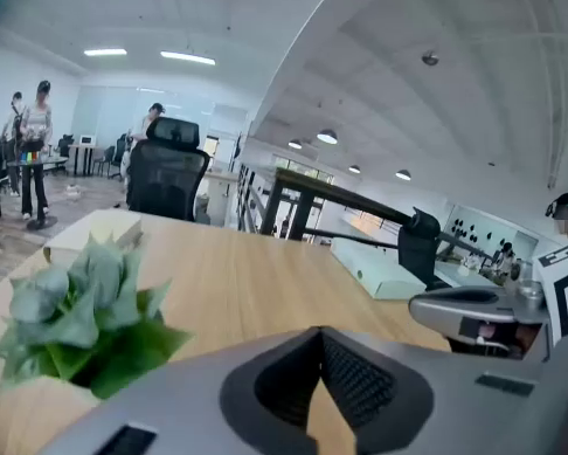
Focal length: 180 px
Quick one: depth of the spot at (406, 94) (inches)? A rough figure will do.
105 in or so.
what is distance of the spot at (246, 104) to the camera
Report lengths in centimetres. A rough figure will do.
The camera is 429 cm from the spot at (246, 104).
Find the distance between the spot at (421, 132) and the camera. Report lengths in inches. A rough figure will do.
139 in from the camera.
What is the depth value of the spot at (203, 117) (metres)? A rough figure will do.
Maybe 4.16 m.
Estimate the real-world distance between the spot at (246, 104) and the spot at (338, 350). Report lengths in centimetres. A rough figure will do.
About 550 cm.
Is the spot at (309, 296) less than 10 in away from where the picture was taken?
no
